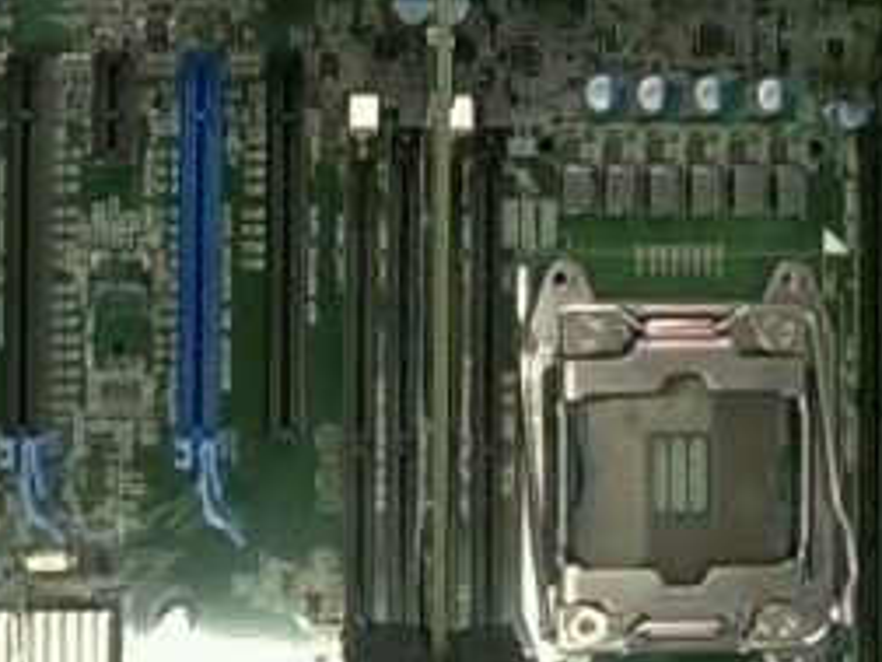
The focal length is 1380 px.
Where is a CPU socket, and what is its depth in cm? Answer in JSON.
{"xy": [687, 506], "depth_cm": 33.2}
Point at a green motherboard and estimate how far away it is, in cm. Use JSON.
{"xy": [243, 173], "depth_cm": 33.4}
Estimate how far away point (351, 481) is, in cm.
32.9
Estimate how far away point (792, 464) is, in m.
0.334
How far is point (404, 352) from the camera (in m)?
0.332
